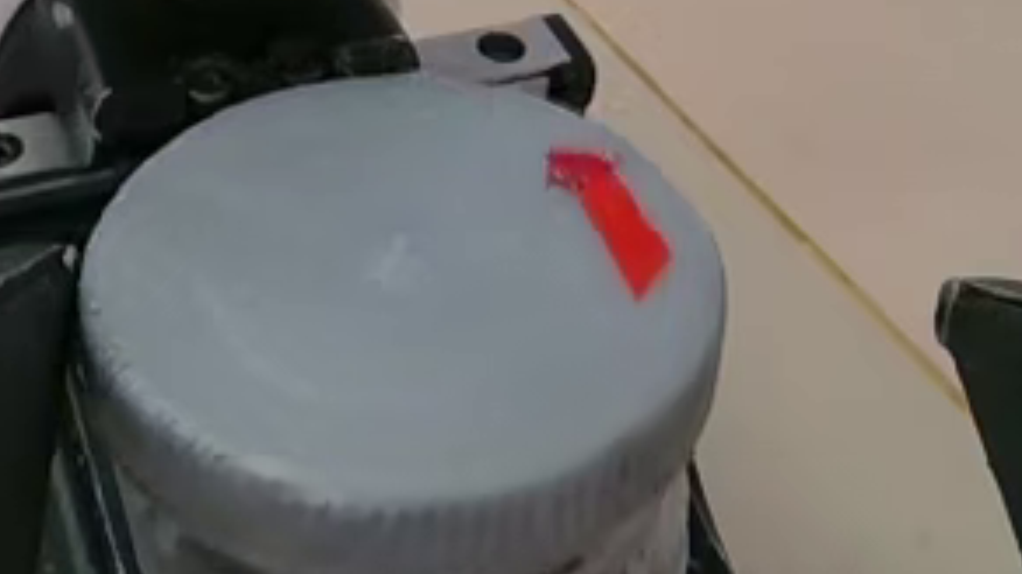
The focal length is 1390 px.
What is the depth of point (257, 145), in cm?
11.1
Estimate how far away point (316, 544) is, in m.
0.086
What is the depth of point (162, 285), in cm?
9.9
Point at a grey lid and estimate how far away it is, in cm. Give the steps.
Position in the image: (379, 365)
Edge pixels: (85, 334), (719, 334)
Apparent size = 719 - 85 = 634 px
Physical size ≈ 4.4 cm
Depth = focal length · physical size / apparent size = 1390 · 4.4 / 634 = 9.6 cm
